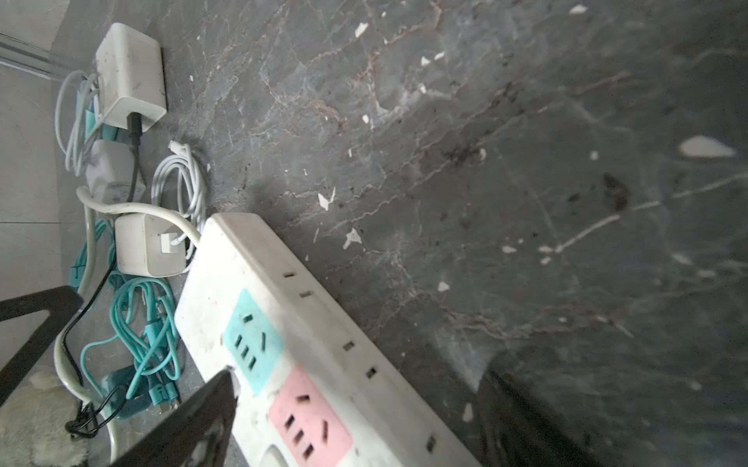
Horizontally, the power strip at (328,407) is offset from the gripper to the left.
